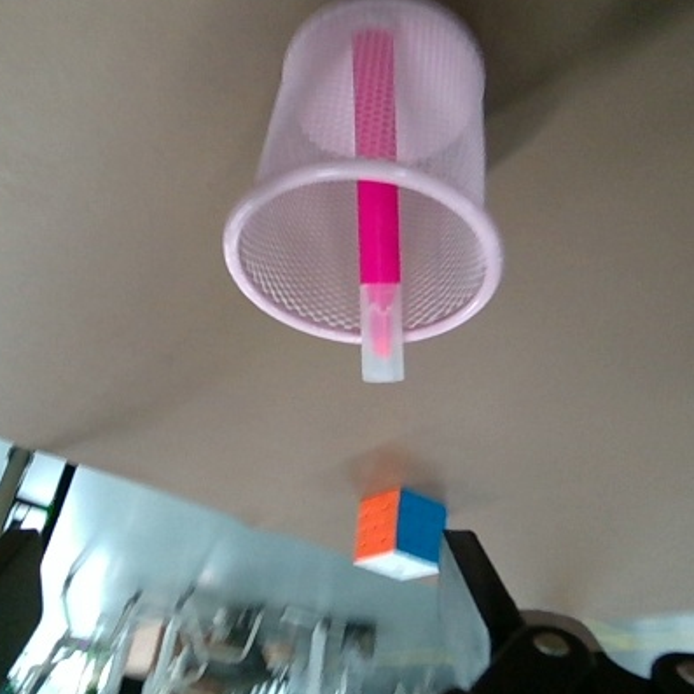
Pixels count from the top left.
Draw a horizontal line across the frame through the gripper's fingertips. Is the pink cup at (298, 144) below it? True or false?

false

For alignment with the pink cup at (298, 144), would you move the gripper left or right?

right

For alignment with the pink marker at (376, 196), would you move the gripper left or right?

right

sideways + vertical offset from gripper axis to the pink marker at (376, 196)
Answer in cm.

4.0 right and 8.7 up

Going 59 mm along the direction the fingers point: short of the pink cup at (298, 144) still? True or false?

false

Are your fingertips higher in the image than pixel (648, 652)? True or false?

true

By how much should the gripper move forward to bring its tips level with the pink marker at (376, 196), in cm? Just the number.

7.3

